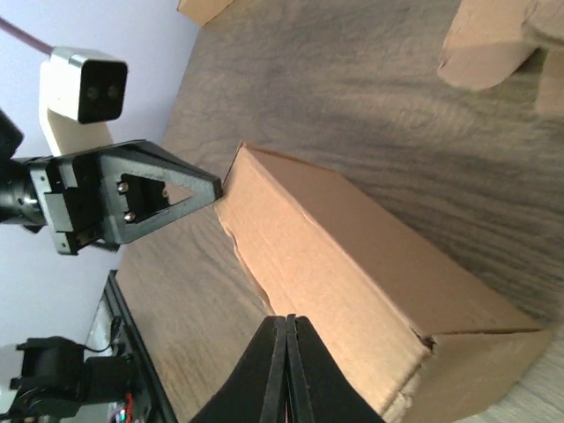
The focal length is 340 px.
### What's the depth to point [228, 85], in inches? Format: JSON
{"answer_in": 19.8}

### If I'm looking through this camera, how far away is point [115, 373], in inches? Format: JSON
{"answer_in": 18.9}

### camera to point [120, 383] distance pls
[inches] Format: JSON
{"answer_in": 18.9}

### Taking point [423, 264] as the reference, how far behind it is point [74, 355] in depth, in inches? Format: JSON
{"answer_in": 11.3}

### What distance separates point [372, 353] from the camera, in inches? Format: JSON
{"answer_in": 4.8}

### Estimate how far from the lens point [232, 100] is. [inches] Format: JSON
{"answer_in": 19.0}

